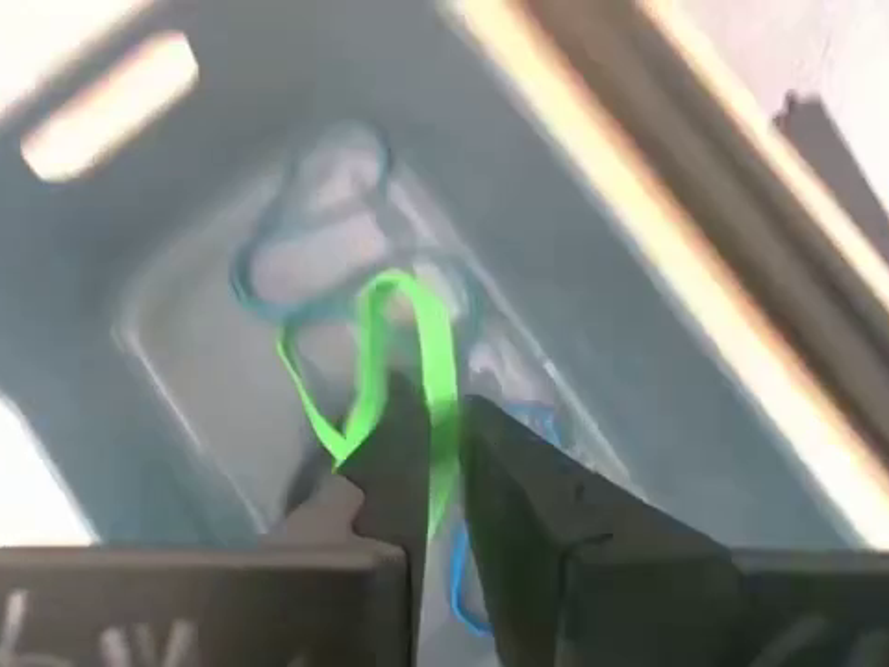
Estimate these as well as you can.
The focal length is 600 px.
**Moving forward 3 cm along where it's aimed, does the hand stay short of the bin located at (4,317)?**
Yes

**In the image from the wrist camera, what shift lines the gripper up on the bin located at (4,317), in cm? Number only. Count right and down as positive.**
(-10.8, -0.4)

